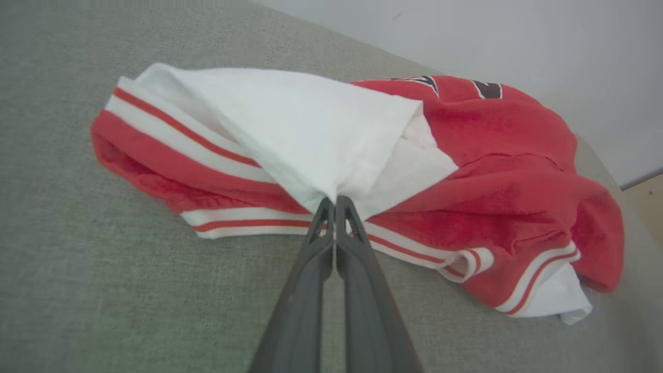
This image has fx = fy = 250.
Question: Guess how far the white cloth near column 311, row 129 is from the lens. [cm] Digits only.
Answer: 11.4

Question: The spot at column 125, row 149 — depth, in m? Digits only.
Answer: 0.100

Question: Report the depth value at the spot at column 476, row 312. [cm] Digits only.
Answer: 17.3

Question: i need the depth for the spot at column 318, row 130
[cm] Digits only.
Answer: 11.5

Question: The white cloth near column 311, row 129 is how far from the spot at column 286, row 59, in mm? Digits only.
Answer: 149

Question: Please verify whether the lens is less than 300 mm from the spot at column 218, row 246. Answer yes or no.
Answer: Yes.

